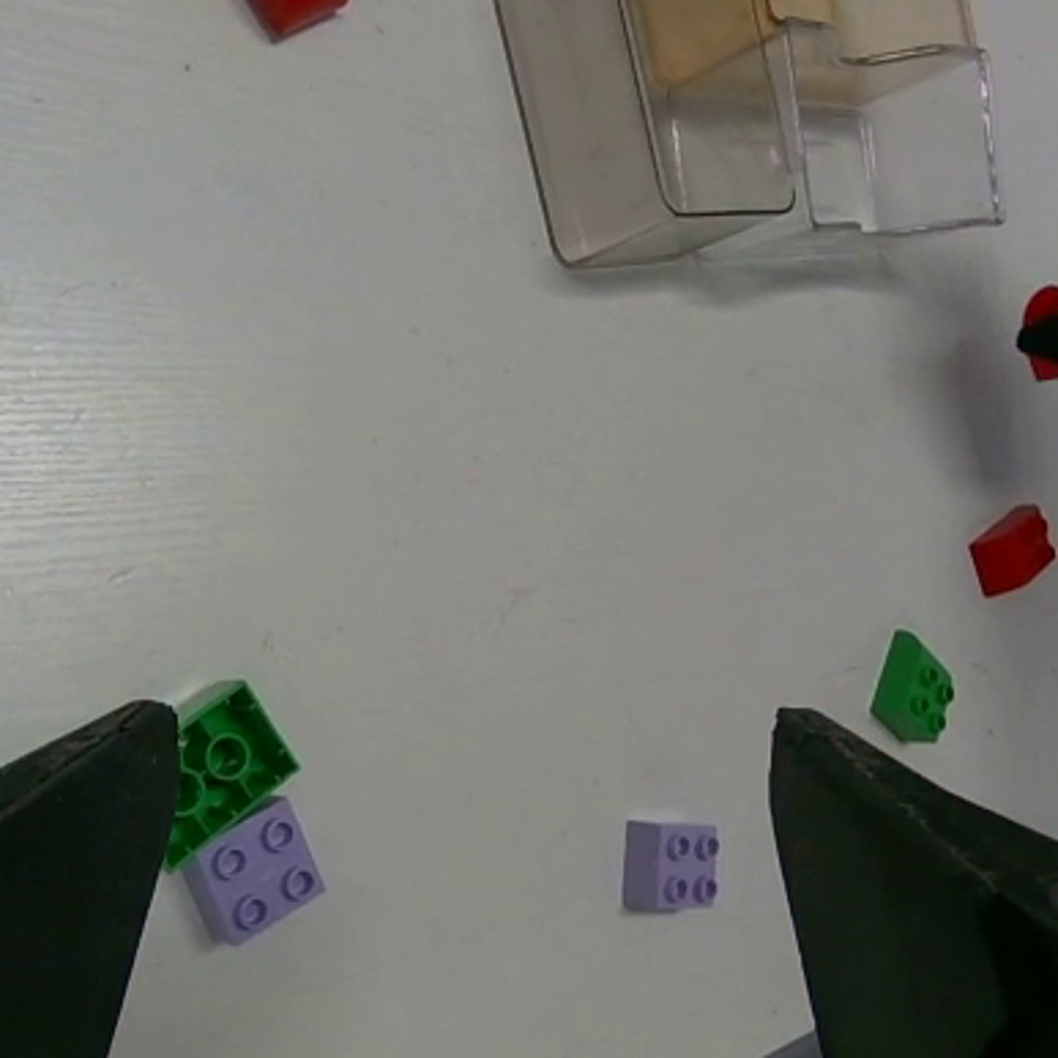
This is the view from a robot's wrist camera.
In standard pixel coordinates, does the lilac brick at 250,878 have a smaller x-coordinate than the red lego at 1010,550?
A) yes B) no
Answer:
A
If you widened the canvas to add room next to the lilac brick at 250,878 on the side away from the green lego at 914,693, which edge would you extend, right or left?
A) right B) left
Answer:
B
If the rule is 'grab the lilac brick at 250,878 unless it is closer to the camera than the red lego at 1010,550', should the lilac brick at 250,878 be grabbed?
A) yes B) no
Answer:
B
